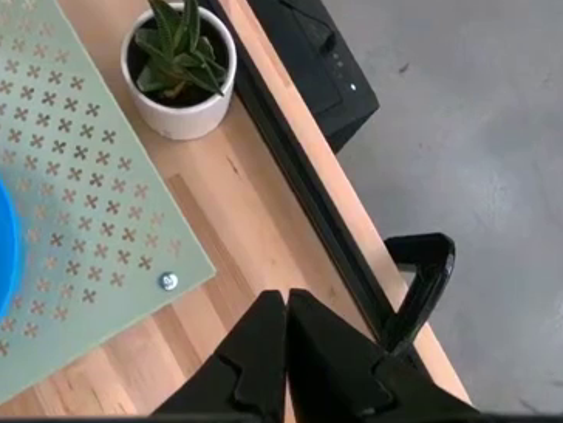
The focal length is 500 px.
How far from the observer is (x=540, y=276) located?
1.332 m

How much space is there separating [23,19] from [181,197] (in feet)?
0.566

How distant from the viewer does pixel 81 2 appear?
390mm

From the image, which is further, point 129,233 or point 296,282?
point 296,282

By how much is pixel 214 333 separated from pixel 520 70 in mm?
1296

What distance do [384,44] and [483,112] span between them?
1.027ft

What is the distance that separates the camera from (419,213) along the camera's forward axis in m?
1.302

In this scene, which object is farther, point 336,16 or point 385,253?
point 336,16

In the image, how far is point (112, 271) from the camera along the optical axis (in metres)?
0.243

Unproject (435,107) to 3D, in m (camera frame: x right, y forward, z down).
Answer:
(0.393, 1.335, -0.266)

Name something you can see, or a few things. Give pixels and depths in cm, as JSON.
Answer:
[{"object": "small potted plant", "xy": [181, 59], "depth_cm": 31.6}]

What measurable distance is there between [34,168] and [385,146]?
1.136m

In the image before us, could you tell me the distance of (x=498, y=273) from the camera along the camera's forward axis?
4.323 feet

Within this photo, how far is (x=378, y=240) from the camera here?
40.5 cm

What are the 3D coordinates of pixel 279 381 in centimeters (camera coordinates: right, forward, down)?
(0.0, 6.6, 2.2)

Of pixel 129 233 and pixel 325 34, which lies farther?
pixel 325 34

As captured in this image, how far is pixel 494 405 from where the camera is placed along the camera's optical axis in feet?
4.197

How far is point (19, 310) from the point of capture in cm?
23.4
